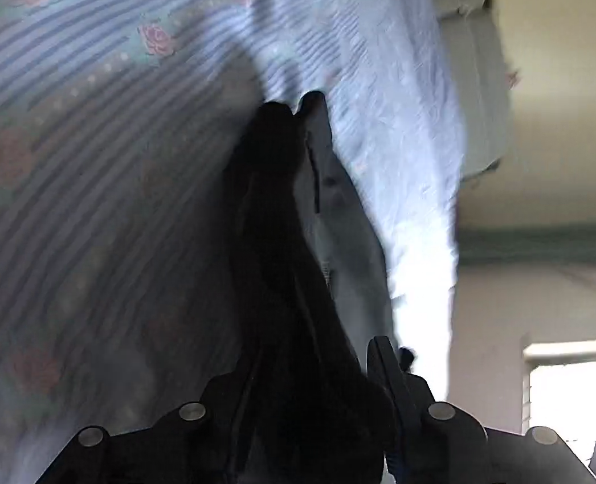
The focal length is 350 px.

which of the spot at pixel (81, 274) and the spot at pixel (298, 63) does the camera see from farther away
The spot at pixel (298, 63)

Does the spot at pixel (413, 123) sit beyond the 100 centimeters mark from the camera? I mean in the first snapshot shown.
No

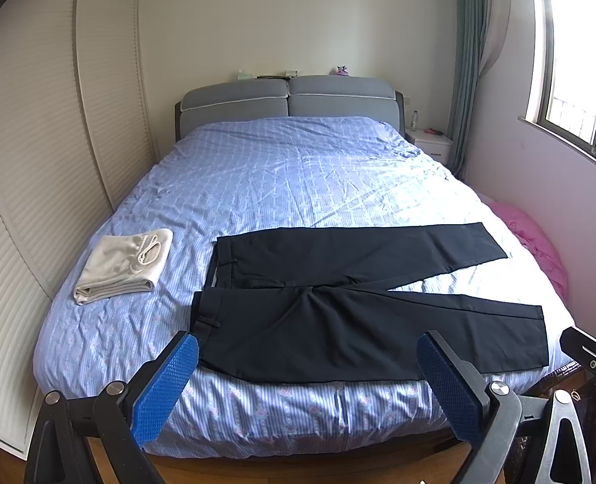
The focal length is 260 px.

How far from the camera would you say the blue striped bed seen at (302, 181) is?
107.5 centimeters

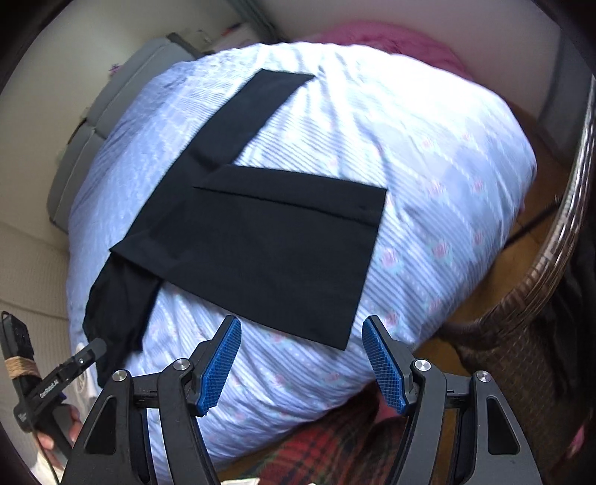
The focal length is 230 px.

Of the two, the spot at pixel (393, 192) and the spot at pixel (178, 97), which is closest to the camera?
The spot at pixel (393, 192)

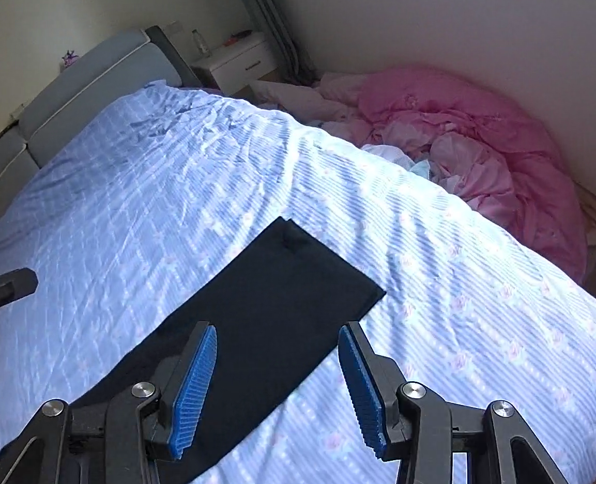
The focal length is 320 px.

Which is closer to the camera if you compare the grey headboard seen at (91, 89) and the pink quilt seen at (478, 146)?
The pink quilt

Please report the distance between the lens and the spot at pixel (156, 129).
97.9 centimeters

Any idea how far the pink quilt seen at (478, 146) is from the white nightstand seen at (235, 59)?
140.4 centimeters

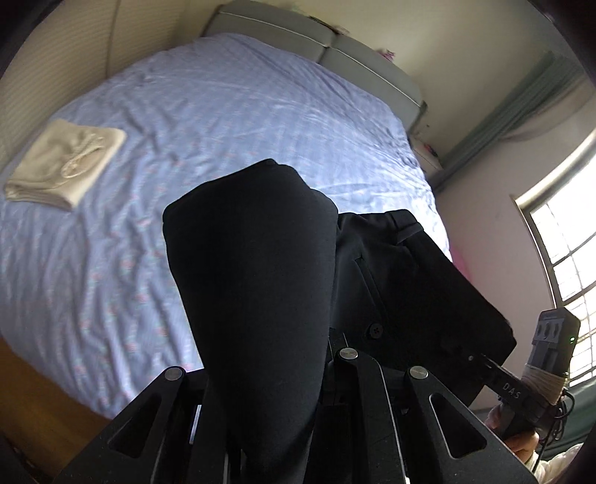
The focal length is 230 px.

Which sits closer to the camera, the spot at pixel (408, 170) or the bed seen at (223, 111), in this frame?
The bed seen at (223, 111)

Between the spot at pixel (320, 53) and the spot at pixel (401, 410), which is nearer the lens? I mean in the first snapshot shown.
The spot at pixel (401, 410)

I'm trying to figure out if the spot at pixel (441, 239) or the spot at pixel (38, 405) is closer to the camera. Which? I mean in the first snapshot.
The spot at pixel (38, 405)

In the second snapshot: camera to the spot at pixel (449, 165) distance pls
213.0 centimeters

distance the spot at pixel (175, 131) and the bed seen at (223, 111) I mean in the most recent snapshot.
20.6 centimeters

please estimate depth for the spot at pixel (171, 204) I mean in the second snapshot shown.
97.6 centimeters

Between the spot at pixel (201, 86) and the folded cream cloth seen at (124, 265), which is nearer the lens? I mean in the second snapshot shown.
The folded cream cloth seen at (124, 265)

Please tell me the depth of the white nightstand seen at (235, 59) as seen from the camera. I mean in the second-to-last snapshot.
159.0 centimeters

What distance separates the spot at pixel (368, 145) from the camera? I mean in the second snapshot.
148.2 centimeters

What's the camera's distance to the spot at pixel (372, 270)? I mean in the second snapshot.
66.2 centimeters

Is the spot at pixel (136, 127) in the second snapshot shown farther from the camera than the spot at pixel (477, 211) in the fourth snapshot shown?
Yes

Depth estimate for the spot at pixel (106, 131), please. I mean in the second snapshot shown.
150.3 centimeters

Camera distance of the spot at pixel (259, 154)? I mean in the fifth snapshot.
62.2 centimeters

